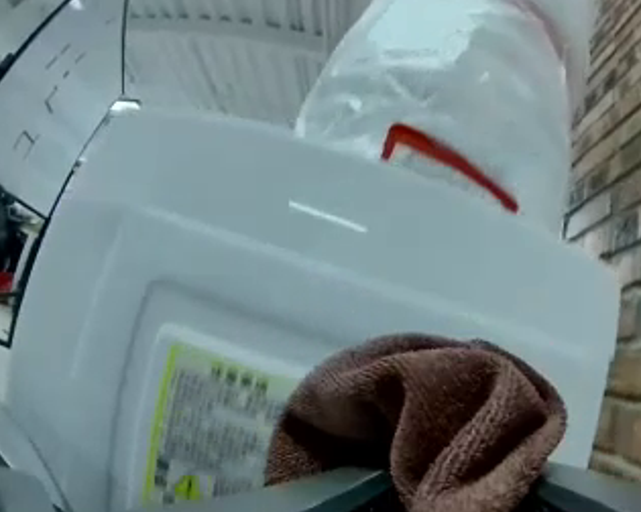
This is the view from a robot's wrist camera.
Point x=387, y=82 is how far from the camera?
0.188 m
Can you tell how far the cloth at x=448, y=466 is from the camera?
0.060 m
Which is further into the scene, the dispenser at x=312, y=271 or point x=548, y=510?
The dispenser at x=312, y=271
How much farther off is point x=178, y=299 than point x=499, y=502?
0.072 m
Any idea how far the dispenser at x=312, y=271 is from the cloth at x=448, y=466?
0.080 m
